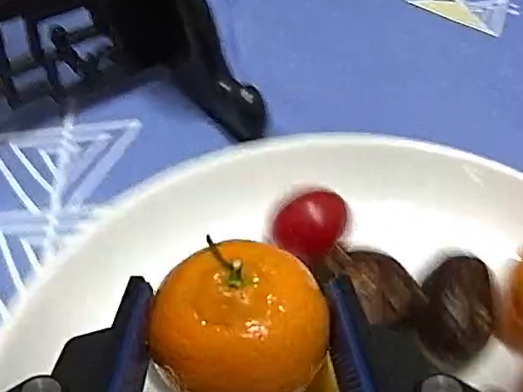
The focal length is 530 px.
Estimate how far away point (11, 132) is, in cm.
27.0
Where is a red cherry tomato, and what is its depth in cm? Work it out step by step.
Location: (310, 222)
Edge pixels: (282, 206), (340, 237)
Size in the image = √((340 − 282)² + (237 − 206)²) = 66 px
Real size ≈ 2.4 cm
Depth = focal length × real size ÷ size in the image = 530 × 2.4 ÷ 66 = 19.3 cm
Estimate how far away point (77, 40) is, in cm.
26.1
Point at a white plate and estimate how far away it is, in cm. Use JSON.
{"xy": [419, 203], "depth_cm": 21.2}
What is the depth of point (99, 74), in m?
0.283
